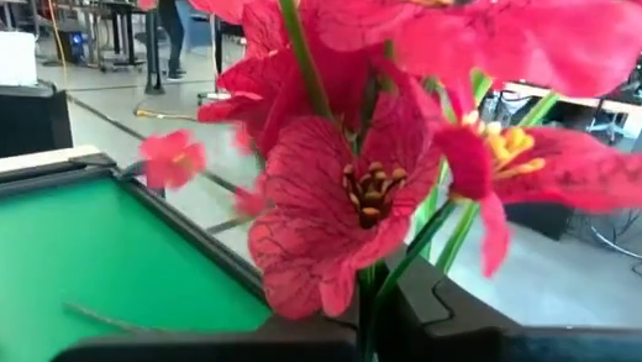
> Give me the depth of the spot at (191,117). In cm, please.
approx. 375.8 cm
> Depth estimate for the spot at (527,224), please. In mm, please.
approx. 2639 mm
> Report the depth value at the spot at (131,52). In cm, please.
approx. 495.3 cm
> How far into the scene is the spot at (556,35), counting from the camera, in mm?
approx. 65 mm
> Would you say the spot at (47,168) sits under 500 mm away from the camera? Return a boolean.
false
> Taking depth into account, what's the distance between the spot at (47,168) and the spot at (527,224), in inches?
approx. 106.4 in
